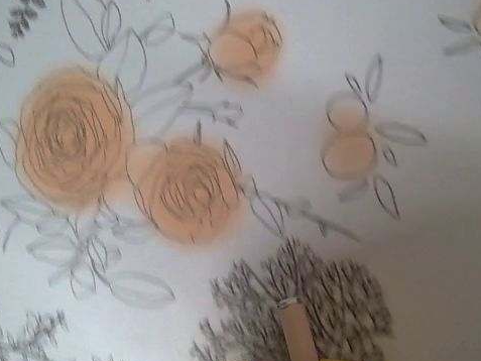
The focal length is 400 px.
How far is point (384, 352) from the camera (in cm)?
9.2
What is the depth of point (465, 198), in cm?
8.7
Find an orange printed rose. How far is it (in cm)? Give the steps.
Location: (76, 134)
Endpoints: (42, 197), (103, 81)
Apparent span = sqrt((103 - 42)**2 + (197 - 81)**2) = 131 px
Physical span ~ 3.9 cm
Depth = focal length * physical span / apparent span = 400 * 3.9 / 131 = 11.9 cm
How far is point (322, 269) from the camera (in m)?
0.096
